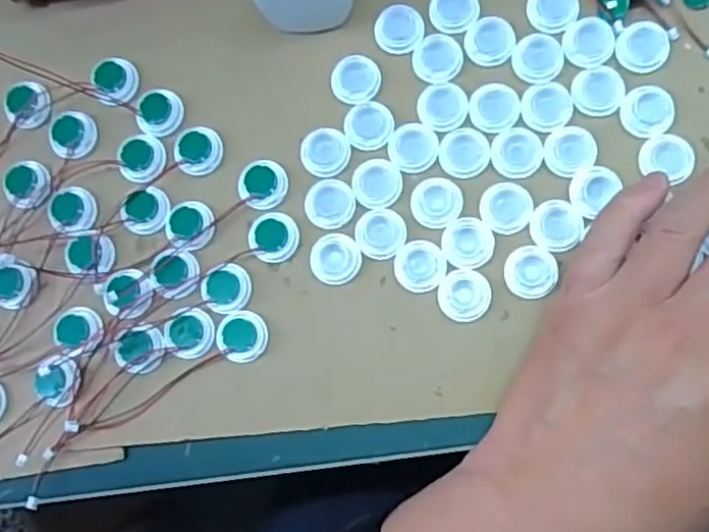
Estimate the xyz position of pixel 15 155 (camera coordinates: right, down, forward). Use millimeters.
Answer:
(-163, -53, 345)

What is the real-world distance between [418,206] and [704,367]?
5.38 inches

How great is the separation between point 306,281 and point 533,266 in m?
0.102

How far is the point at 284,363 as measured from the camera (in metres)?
0.312

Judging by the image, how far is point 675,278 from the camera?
0.252 metres

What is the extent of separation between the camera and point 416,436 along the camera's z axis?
0.297 m

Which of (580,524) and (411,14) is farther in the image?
(411,14)

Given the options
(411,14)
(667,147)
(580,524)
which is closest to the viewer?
(580,524)

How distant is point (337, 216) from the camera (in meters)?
0.317

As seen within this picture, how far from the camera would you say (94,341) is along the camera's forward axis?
12.46 inches

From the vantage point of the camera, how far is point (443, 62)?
321 mm

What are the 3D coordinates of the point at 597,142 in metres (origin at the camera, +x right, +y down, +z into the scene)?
(0.108, -0.055, 0.305)

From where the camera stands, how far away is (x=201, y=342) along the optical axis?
311 mm

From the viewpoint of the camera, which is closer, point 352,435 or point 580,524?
point 580,524

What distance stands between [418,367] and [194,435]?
10.5 centimetres

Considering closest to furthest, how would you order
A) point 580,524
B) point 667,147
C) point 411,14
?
point 580,524 → point 667,147 → point 411,14

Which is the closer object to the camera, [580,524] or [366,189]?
[580,524]

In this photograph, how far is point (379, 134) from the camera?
1.051 ft

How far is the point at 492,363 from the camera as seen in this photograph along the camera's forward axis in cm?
29.9

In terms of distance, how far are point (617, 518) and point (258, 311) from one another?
17.1 cm

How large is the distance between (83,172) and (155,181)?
0.036 meters

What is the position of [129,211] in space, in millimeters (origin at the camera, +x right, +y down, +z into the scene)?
(-104, -25, 329)

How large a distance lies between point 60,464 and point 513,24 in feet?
0.941
